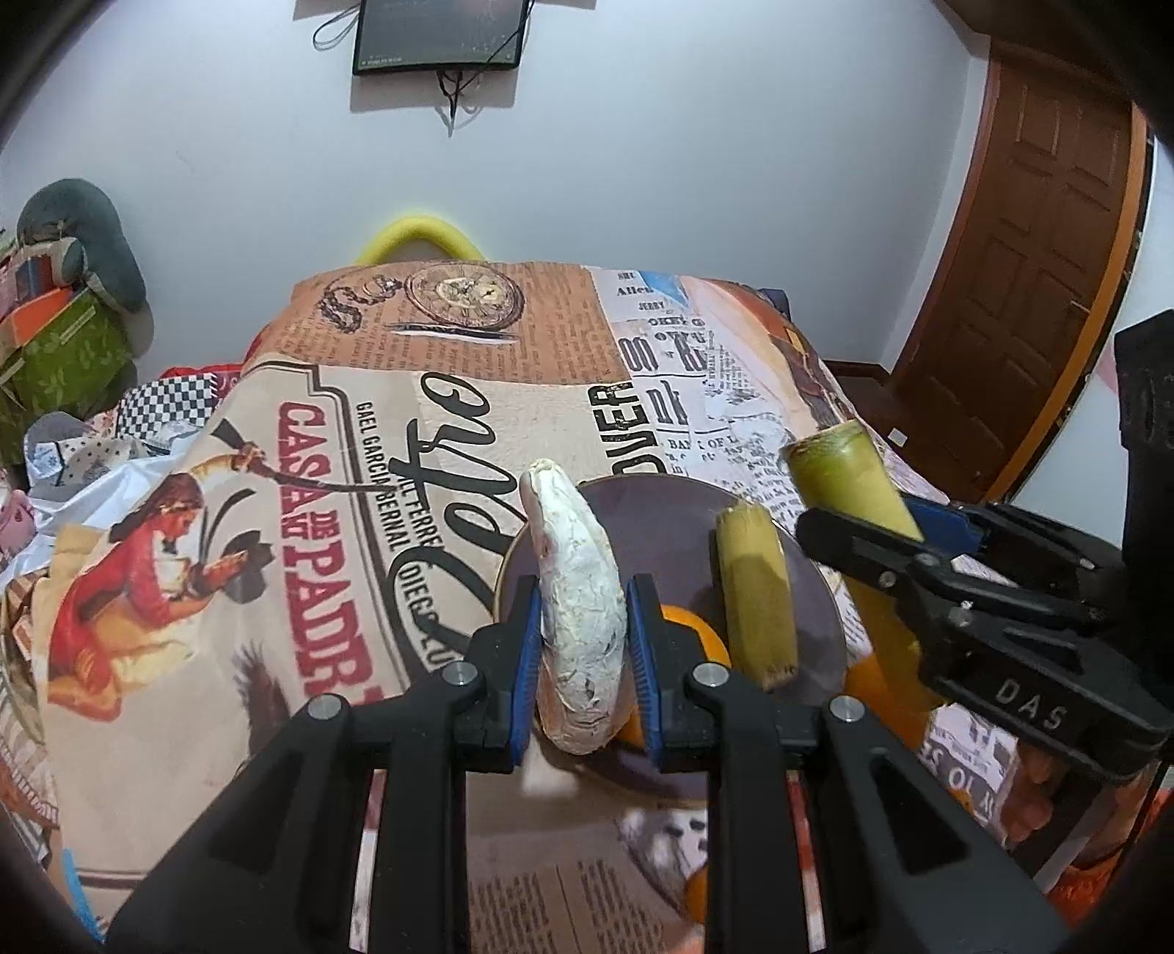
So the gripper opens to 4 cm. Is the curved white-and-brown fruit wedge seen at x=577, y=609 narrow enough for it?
yes
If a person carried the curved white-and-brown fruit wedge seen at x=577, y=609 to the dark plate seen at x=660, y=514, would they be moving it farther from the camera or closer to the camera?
farther
